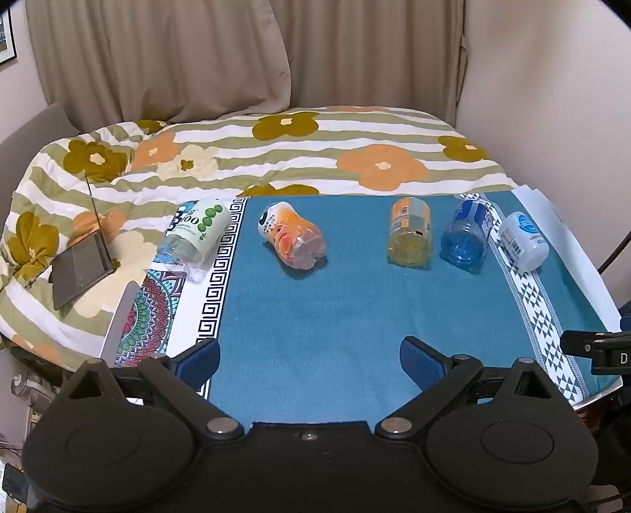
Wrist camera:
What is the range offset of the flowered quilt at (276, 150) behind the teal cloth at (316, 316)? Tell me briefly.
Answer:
Roughly 24.5 in farther from the camera.
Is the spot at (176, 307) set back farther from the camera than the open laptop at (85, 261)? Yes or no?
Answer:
no
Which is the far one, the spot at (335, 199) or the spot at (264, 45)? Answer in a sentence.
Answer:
The spot at (264, 45) is more distant.
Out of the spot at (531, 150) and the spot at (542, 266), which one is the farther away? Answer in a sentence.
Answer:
The spot at (531, 150) is farther.
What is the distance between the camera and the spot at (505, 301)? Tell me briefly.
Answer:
13.2 in from the camera.
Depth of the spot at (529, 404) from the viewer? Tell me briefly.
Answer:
Approximately 2.2 in.
